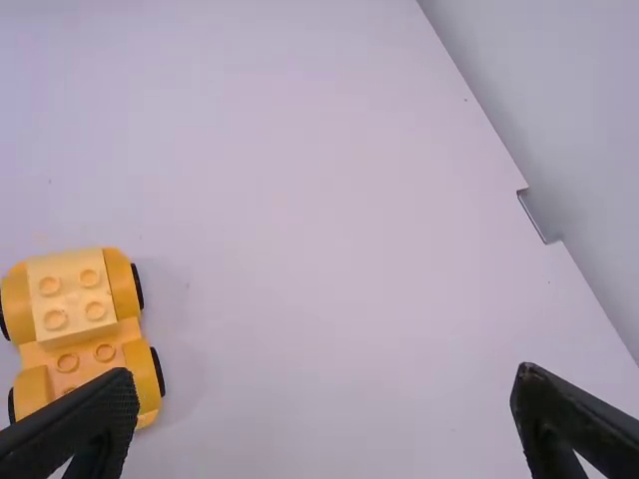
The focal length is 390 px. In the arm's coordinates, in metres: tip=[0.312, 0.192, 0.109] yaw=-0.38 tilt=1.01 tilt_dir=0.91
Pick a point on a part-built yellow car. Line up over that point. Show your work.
Part-built yellow car: at (73, 289)
Spot straight below the gripper: (217, 425)
Gap right in the picture ≈ -0.080 m
Gap up in the picture ≈ 0.053 m
Picture right, in the arm's axes = (cos(yaw), sin(yaw)) = (cos(-0.38), sin(-0.38)) = (0.929, -0.371)
Picture up, in the arm's axes = (-sin(yaw), cos(yaw)) = (0.371, 0.929)
Move = gap right × picture right + gap up × picture up = -0.080 × (0.929, -0.371) + 0.053 × (0.371, 0.929) = (-0.055, 0.079) m
Target = tip + move = (0.312, 0.192) + (-0.055, 0.079) = (0.257, 0.271) m
Distance to move = √((-0.055)² + 0.079²) = 0.096 m
Lined up before moving (within 0.02 m)? 0.096 ≥ 0.02, so no
